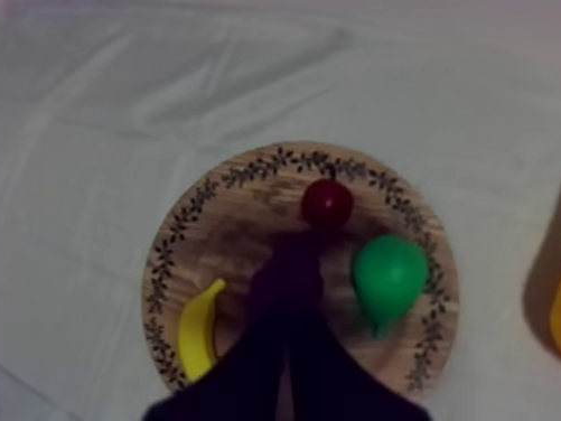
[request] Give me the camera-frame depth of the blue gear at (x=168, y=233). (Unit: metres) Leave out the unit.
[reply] not in this picture
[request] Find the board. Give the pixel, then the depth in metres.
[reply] (x=249, y=190), 0.43 meters
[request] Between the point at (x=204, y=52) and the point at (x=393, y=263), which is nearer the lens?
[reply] point at (x=393, y=263)
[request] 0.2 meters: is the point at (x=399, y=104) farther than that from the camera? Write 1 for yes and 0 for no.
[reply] 1
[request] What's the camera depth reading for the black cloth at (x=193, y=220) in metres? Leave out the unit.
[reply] black cloth not visible
